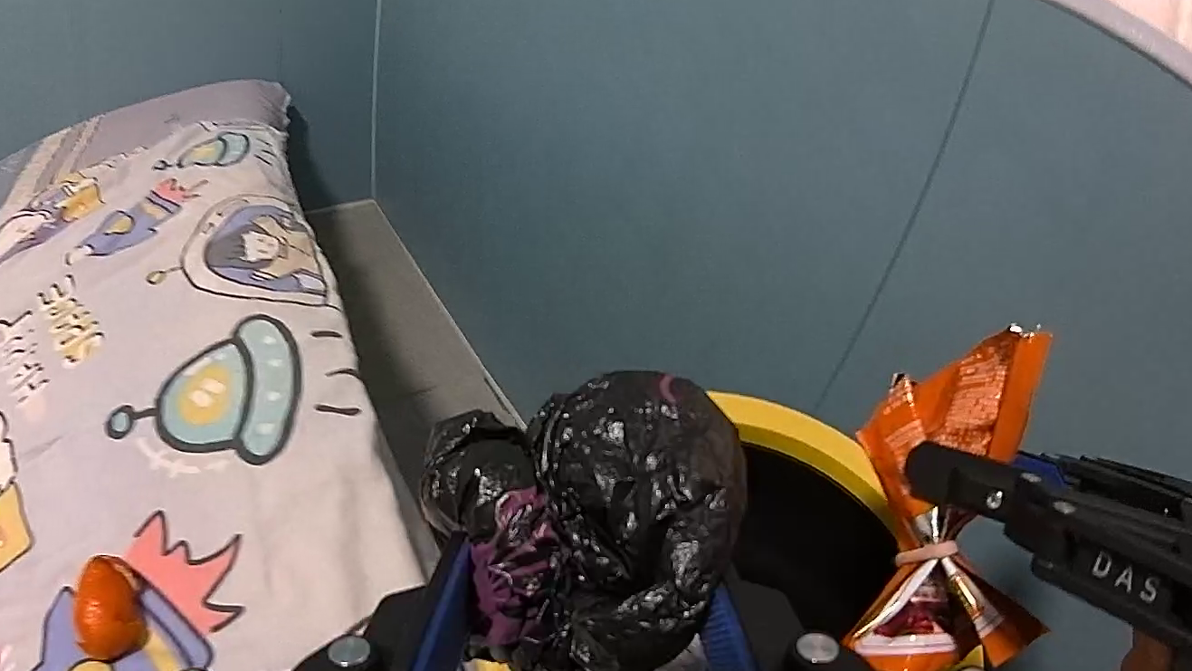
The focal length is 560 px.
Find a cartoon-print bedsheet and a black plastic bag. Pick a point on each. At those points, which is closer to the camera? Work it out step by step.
Cartoon-print bedsheet: at (125, 369), depth ≈ 34.9 cm
Black plastic bag: at (617, 524), depth ≈ 10.6 cm
Comparison: 10.6 < 34.9
Answer: black plastic bag
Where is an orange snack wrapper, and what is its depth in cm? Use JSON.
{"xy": [934, 610], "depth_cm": 16.1}
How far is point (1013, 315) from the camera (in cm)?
28.5
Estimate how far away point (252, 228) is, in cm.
52.6
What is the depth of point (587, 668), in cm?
10.5
